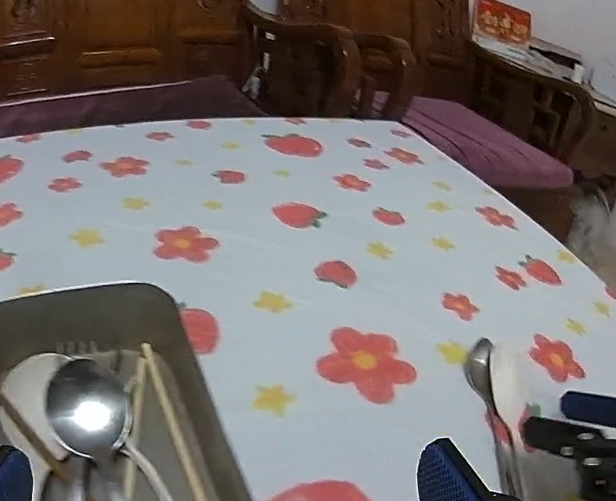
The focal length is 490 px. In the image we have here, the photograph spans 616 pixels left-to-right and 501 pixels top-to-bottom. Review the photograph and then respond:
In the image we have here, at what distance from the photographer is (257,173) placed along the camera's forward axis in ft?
1.819

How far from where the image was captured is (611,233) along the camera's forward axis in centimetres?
169.7

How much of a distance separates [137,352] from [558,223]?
129.1cm

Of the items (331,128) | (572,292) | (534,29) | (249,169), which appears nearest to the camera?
(572,292)

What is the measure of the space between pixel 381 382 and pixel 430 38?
4.874 feet

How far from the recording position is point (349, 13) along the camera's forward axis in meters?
1.375

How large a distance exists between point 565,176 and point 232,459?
125.5 centimetres

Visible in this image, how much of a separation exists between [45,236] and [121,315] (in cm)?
16.9

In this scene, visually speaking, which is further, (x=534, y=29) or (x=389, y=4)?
(x=534, y=29)

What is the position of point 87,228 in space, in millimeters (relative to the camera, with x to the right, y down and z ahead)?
(-194, -23, 406)

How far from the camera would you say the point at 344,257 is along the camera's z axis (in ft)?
1.432

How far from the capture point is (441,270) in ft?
1.484

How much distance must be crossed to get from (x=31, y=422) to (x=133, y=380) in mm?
72

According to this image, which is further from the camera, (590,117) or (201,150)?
(590,117)

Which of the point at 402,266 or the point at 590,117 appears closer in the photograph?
the point at 402,266

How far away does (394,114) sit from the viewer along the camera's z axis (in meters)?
0.930

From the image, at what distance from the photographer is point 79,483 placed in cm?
19.6

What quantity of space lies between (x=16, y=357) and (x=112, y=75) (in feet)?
3.537

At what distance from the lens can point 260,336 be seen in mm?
333

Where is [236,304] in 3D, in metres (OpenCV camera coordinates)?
(-0.052, 0.040, 0.356)

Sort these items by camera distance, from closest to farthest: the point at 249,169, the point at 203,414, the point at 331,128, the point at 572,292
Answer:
the point at 203,414 < the point at 572,292 < the point at 249,169 < the point at 331,128

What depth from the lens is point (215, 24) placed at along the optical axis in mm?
1219

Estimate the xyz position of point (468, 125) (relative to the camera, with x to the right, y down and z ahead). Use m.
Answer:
(0.454, -0.354, 1.296)
